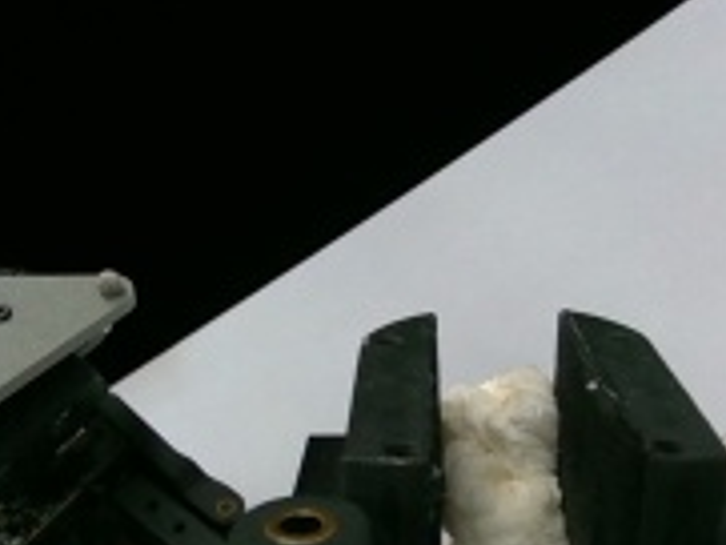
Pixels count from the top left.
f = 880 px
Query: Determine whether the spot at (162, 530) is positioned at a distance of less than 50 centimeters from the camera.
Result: yes
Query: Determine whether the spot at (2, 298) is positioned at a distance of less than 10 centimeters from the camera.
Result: no
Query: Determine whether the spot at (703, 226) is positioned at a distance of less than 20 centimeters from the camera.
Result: no
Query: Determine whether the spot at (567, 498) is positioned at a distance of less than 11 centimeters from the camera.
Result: yes
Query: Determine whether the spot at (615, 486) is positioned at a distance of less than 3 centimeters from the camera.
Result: no
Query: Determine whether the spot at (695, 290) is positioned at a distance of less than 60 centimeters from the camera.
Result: yes
